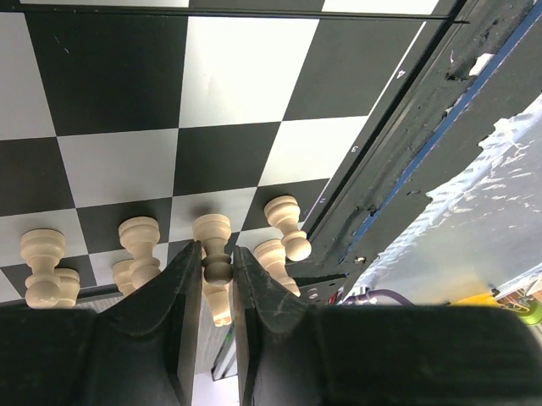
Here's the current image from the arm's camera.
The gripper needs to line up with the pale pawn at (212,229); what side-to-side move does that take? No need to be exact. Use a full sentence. The left-right offset of the pale pawn at (212,229) with respect to the end effector is 1 mm left.
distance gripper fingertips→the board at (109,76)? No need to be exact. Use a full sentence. The separation between the fingertips and the board at (109,76) measures 79 mm.
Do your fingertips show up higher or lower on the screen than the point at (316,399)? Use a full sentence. In the photo, the fingertips appear higher than the point at (316,399).
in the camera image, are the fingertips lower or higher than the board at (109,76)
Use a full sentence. In the camera image, the fingertips appear lower than the board at (109,76).
